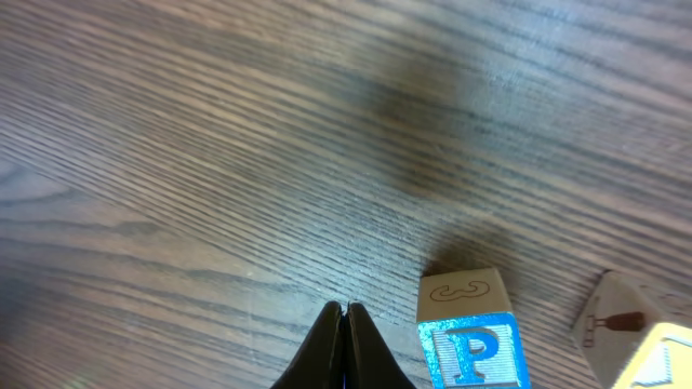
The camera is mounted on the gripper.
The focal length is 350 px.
depth to the spot at pixel x=536, y=372:
14 cm
camera range to the spot at pixel x=413, y=273:
14 cm
depth to the spot at pixel x=537, y=168:
12 cm
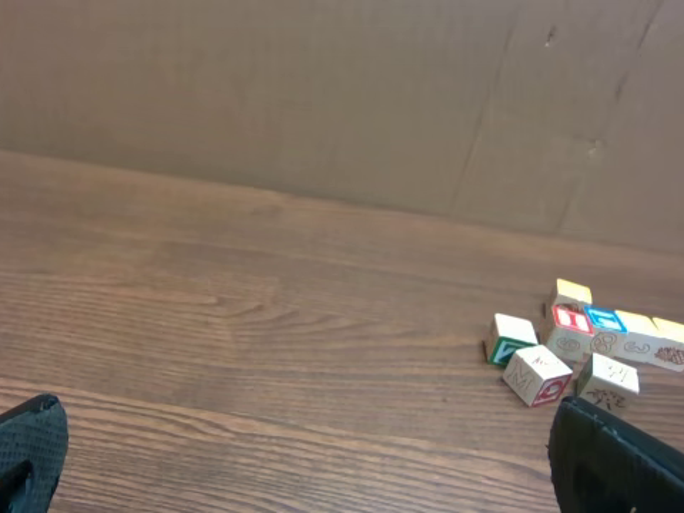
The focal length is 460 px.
depth to the spot at pixel x=251, y=180:
62 cm
camera range to the spot at pixel x=17, y=354:
30 cm
depth to the spot at pixel x=446, y=70:
54 cm
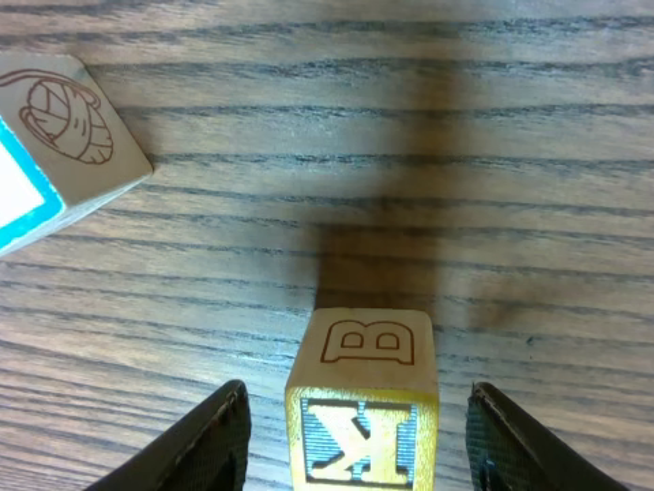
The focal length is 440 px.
depth to the spot at pixel x=45, y=153:
8 cm
camera range to the spot at pixel x=79, y=274:
12 cm
depth to the spot at pixel x=416, y=26:
9 cm
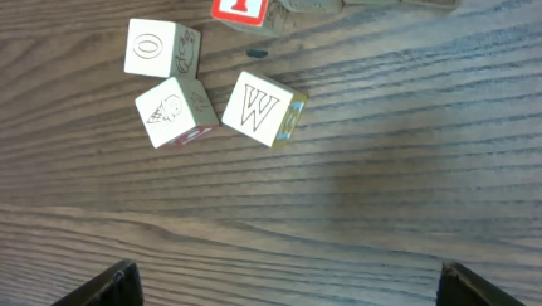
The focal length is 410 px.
depth to the spot at pixel x=469, y=218:
20 cm
camera range to the spot at pixel x=365, y=81:
22 cm
depth to the spot at pixel x=503, y=185:
20 cm
